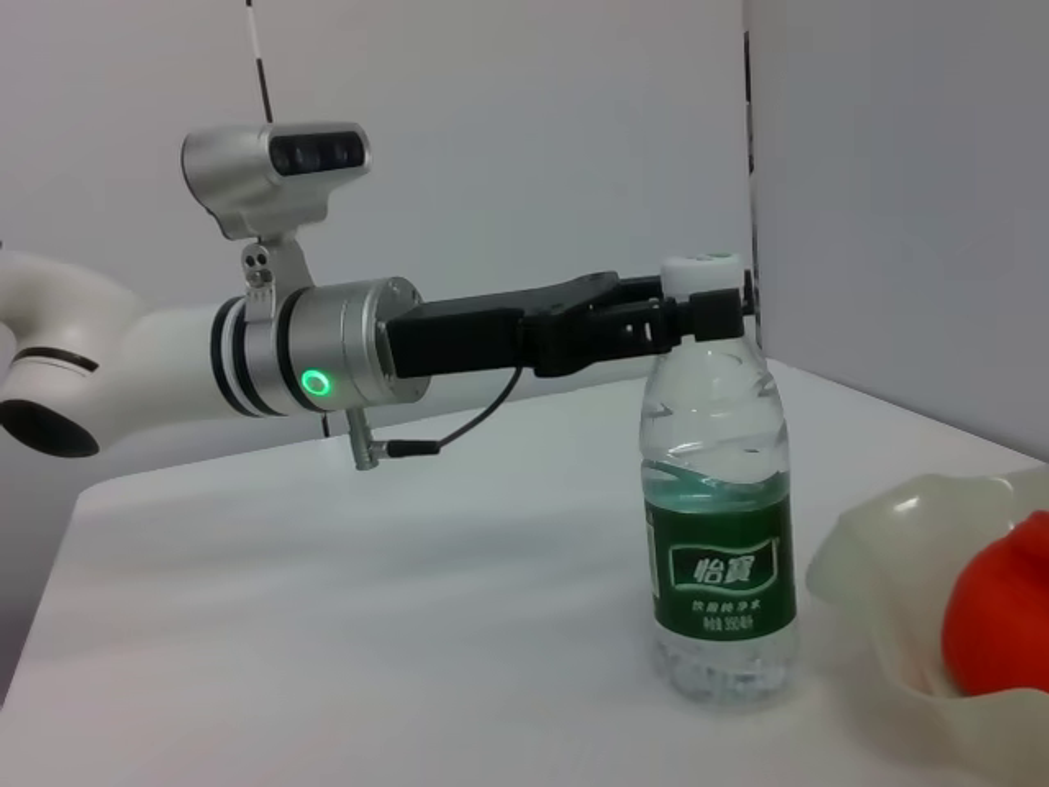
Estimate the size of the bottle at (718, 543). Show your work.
Actual span ~ 15.1 cm
Opposite edges: (708, 341), (727, 705)
Span in pixels = sqrt((727 - 708)**2 + (705 - 341)**2) = 364 px
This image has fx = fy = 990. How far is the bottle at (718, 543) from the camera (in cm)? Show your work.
Depth = focal length * actual span / span in pixels = 990 * 15.1 / 364 = 41.1 cm
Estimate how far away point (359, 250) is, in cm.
83.8
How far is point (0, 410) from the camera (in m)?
0.48
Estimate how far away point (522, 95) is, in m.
0.84
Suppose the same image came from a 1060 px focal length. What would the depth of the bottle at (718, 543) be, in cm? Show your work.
Depth = focal length * actual span / span in pixels = 1060 * 15.1 / 364 = 44.0 cm
